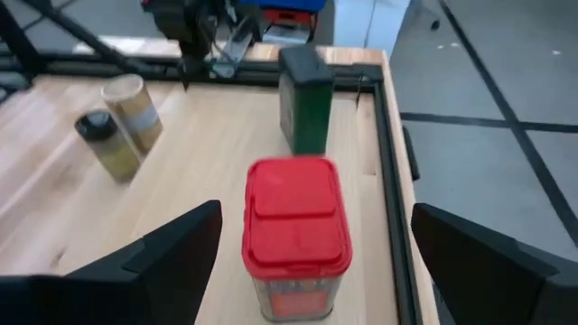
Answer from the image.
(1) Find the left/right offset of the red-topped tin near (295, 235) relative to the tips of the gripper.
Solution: Left: 8 millimetres
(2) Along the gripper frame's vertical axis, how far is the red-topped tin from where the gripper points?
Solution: Down: 19 millimetres
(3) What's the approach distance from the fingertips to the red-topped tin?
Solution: 14 millimetres
